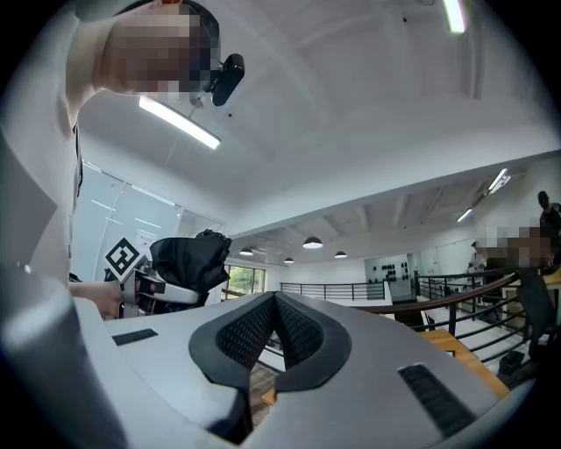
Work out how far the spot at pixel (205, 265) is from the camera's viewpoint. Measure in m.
approximately 0.233m
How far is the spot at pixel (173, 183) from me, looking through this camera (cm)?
approximately 212.2cm
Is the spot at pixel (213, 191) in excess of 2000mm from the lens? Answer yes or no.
yes
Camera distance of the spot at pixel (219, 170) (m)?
approximately 2.926m
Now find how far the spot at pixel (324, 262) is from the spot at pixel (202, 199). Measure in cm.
approximately 665.1cm
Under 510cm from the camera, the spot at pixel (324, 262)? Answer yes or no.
no
